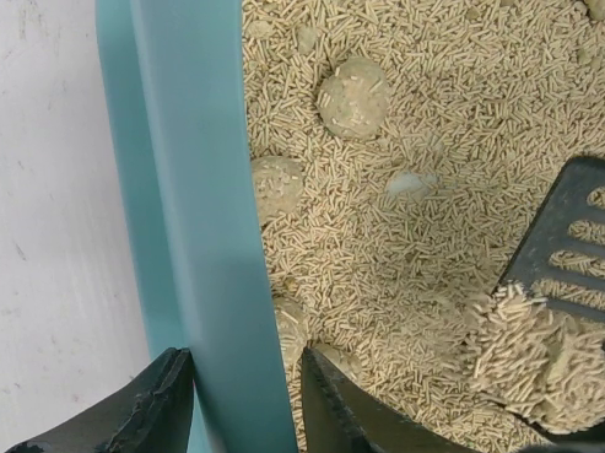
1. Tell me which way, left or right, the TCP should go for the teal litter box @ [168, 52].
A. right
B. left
B.
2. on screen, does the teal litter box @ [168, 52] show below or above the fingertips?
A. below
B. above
B.
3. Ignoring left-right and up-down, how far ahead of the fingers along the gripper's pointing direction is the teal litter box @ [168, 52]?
1.0 centimeters
